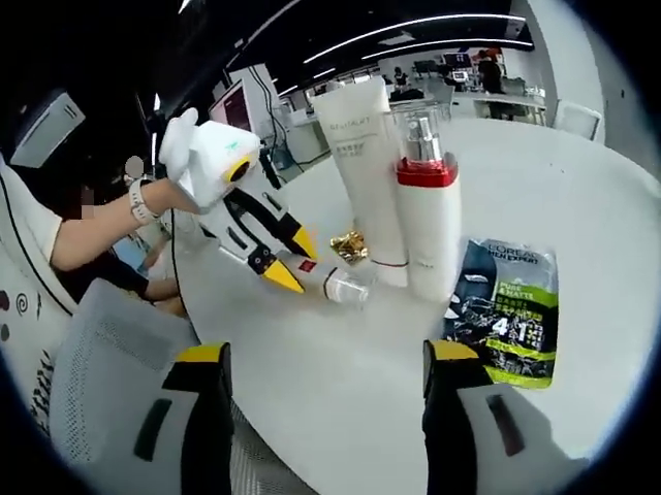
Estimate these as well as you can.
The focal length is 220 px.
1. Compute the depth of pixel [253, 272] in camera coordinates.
32.6 cm
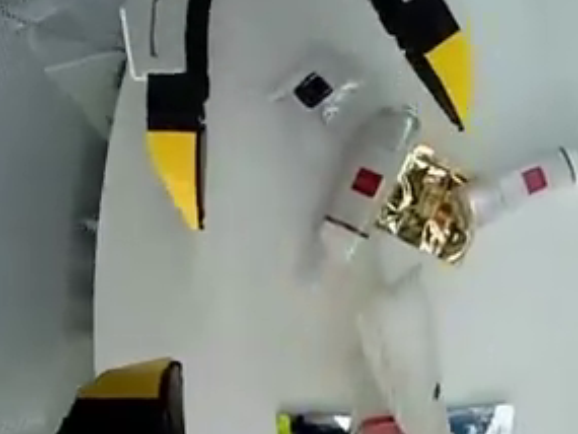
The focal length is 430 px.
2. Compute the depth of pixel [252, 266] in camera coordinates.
28.4 cm
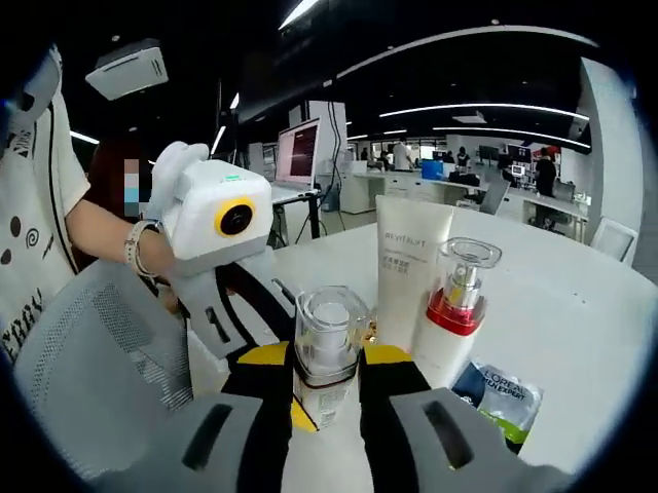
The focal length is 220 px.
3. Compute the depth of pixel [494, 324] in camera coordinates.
23.7 cm
